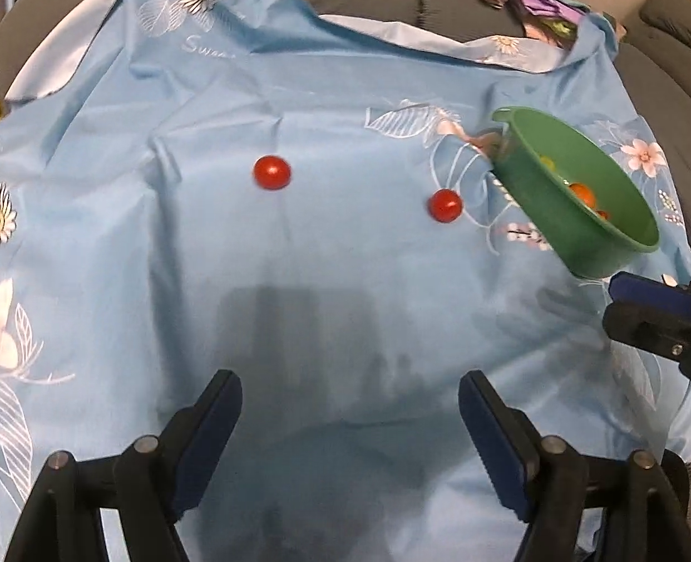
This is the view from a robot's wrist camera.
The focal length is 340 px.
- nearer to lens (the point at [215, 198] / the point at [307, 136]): The point at [215, 198].
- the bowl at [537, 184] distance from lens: 9.4 inches.
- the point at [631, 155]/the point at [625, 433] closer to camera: The point at [625, 433].
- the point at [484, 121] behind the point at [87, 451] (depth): 10.9 inches.
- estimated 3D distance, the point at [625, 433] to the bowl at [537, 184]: 8.4 inches.
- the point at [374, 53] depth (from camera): 19.5 inches.
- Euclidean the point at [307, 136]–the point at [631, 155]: 27.9 inches.
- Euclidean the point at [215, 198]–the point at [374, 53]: 17.5 inches.
